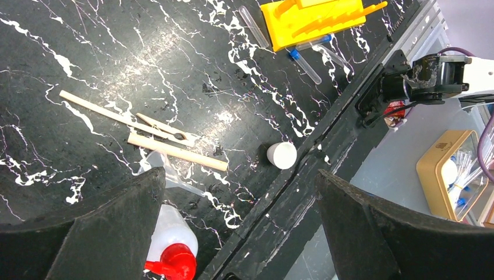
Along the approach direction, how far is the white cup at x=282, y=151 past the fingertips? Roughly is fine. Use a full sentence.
Counting only the direction the gripper points, the white cup at x=282, y=151 is ahead of the jaw tips by 17 cm.
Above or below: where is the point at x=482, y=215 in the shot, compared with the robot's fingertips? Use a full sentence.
The point at x=482, y=215 appears below the robot's fingertips in the shot.
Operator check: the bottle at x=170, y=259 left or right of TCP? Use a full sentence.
To line up with the bottle at x=170, y=259, the gripper must shift left.
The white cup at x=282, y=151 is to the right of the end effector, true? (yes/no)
yes
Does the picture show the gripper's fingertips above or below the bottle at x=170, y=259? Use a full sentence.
The gripper's fingertips appear above the bottle at x=170, y=259 in the picture.
